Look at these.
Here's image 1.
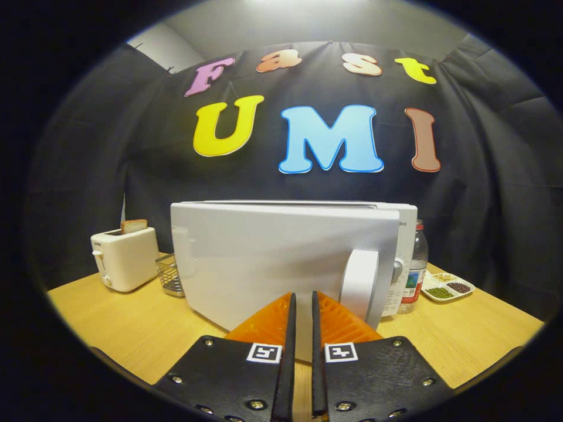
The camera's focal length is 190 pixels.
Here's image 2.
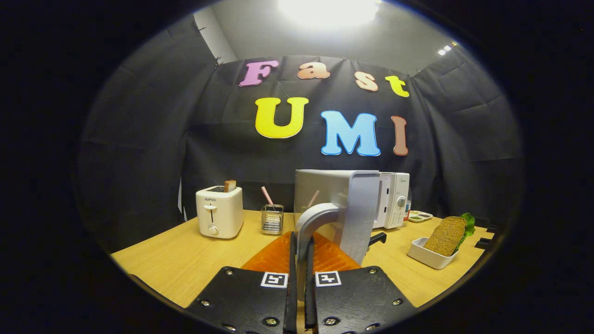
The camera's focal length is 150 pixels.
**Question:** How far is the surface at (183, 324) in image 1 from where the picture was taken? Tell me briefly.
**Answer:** It's roughly 27.9 centimeters from the lens.

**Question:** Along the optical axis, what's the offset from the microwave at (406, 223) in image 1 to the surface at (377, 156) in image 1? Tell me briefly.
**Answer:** 32.1 centimeters farther.

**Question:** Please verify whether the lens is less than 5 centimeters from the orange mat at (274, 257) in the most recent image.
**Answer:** no

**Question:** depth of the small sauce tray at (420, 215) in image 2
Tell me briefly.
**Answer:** It's roughly 56.3 centimeters from the lens.

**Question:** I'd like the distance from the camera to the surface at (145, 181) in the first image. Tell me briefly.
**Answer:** About 77.0 centimeters.

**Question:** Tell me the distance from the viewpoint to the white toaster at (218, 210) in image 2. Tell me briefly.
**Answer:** The white toaster at (218, 210) in image 2 sits about 39.4 centimeters away.

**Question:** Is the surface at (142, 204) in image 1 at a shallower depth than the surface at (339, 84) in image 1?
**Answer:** no

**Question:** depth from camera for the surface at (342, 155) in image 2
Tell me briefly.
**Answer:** Approximately 81.3 centimeters.

